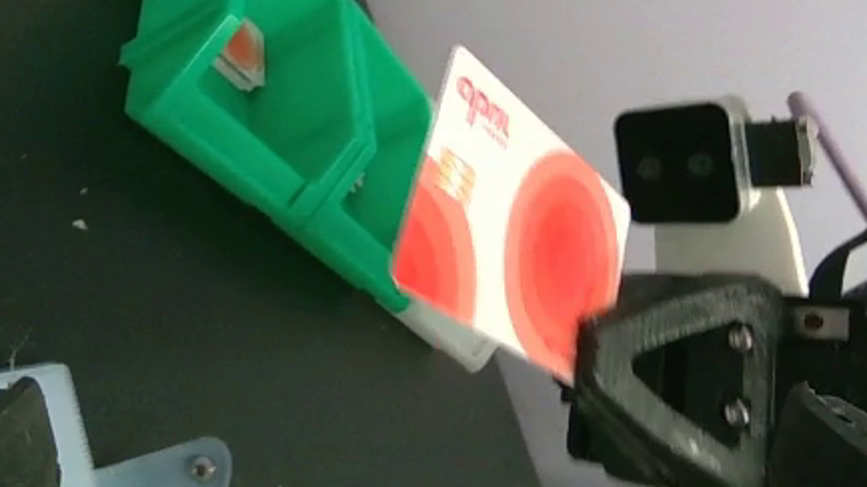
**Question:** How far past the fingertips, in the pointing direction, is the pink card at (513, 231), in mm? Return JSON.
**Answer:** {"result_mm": 79}

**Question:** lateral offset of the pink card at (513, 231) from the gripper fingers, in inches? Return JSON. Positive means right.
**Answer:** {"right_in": 0.8}

